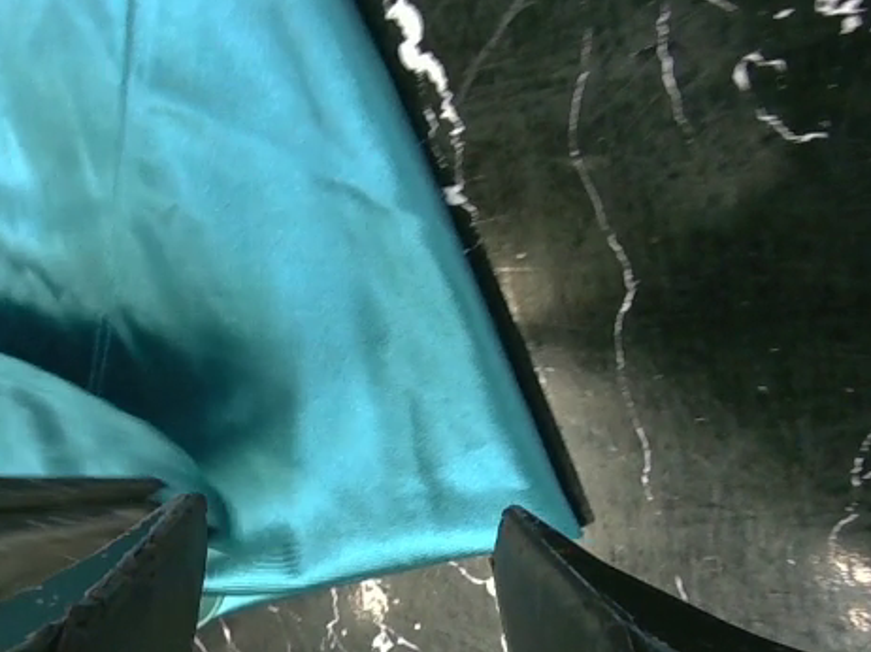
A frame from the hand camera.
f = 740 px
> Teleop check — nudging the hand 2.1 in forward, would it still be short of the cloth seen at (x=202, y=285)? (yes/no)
yes
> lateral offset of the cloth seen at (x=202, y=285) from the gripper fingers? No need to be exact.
0.05 m to the left
